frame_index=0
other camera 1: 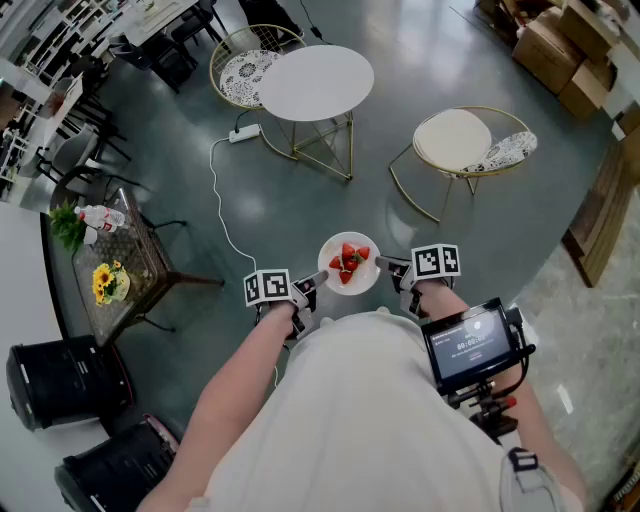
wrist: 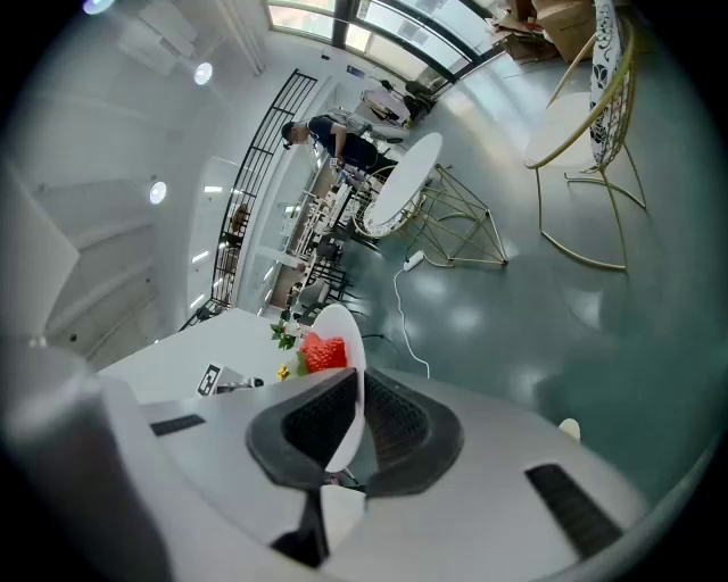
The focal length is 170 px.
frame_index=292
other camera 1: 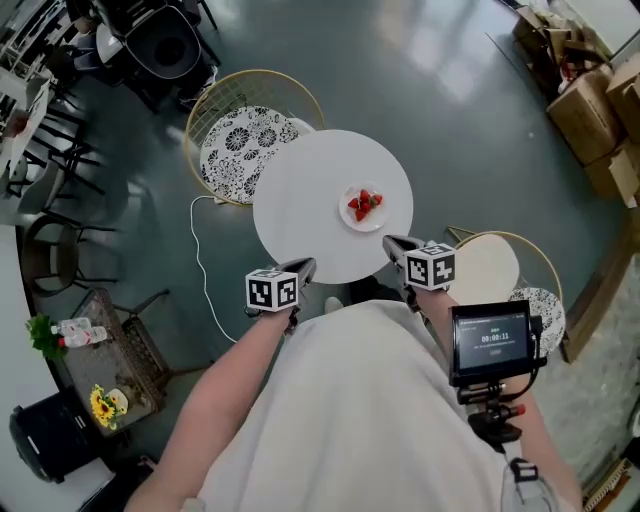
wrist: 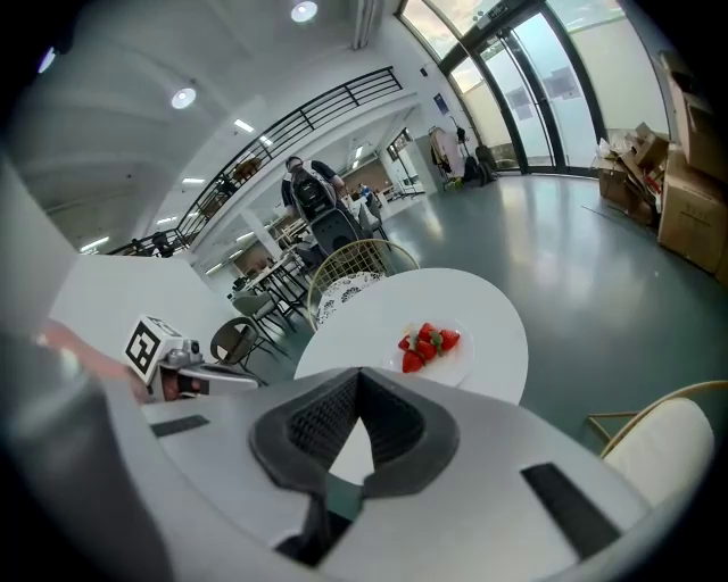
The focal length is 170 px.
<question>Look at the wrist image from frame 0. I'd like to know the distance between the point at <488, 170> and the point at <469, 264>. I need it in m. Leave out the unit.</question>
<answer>0.85</answer>
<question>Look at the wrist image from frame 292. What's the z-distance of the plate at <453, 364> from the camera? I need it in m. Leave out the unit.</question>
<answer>0.23</answer>
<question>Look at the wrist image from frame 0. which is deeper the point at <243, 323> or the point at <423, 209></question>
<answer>point at <243, 323></answer>
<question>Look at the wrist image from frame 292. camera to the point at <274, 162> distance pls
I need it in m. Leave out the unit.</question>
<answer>3.49</answer>
